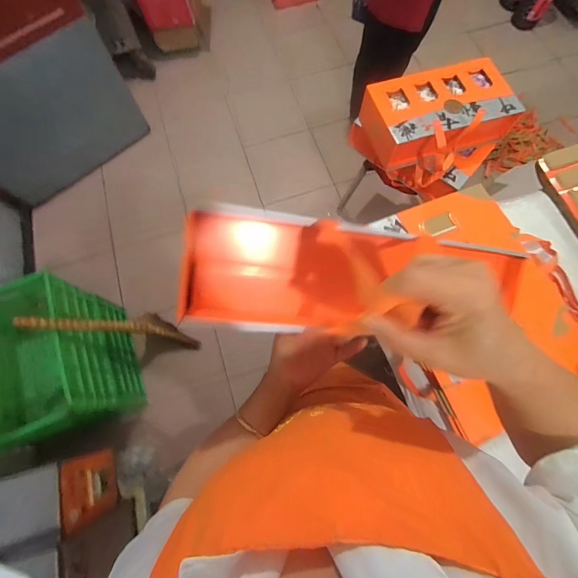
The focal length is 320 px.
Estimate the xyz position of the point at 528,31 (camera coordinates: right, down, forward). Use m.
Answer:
(1.438, -1.546, 1.897)

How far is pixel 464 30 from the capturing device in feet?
6.414

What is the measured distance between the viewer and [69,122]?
5.028 feet

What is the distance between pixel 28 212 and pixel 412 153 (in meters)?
1.915

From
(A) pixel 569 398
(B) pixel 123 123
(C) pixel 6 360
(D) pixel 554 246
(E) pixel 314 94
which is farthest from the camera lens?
(E) pixel 314 94

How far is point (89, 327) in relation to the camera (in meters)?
1.054

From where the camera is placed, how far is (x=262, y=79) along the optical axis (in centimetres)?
190.4

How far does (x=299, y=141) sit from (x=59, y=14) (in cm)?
117.3

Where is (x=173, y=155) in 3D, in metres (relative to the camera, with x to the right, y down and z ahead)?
(-0.641, -0.741, 1.758)

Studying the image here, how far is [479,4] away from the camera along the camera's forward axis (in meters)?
1.930

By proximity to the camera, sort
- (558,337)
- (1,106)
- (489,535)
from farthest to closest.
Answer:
(1,106)
(558,337)
(489,535)

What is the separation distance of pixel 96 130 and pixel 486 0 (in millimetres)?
2405

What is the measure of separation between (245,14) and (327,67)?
0.808m

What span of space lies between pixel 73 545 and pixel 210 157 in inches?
65.02

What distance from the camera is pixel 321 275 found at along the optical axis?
1.210 feet

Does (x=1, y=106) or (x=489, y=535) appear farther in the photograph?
(x=1, y=106)

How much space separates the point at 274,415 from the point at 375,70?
5.221 feet

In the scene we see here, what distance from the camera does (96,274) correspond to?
5.423 feet

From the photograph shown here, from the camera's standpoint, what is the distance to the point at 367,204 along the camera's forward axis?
166.2 cm

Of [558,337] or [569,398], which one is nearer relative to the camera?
[569,398]

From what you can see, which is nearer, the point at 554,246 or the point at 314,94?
the point at 554,246

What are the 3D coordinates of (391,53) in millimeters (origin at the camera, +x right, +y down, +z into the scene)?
(450, -1033, 1389)

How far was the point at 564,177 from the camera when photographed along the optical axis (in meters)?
0.955
